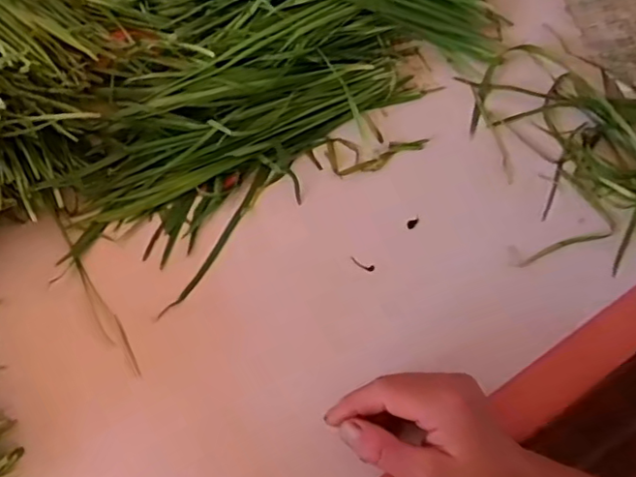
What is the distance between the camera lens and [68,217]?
17.12 inches

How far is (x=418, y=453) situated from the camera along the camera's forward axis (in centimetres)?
35.7

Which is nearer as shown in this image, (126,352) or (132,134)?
(126,352)

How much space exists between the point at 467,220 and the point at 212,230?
7.62 inches

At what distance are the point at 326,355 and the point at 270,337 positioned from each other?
0.040 meters

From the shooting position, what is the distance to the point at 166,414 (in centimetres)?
40.1

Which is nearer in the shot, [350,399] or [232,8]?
[350,399]

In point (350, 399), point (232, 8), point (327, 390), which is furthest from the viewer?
point (232, 8)

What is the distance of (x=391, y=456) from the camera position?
355mm

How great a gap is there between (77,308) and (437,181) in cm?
28.7

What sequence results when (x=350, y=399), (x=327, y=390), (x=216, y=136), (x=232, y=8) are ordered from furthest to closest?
1. (x=232, y=8)
2. (x=216, y=136)
3. (x=327, y=390)
4. (x=350, y=399)

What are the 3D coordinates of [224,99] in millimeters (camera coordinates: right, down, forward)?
(-74, -109, 460)

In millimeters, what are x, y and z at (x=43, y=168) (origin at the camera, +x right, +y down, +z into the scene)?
(-203, -51, 420)

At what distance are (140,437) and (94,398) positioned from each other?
1.62 inches

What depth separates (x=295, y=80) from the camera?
47.0 cm

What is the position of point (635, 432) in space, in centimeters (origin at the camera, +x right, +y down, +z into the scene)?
(62.6, 38.4, 130.7)

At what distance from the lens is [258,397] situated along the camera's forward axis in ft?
1.330

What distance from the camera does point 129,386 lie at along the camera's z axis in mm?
402

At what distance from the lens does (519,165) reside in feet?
1.634

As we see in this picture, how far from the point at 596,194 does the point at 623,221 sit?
0.088 ft

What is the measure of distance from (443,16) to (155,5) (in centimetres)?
25.3

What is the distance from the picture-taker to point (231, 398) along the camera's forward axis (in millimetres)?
405
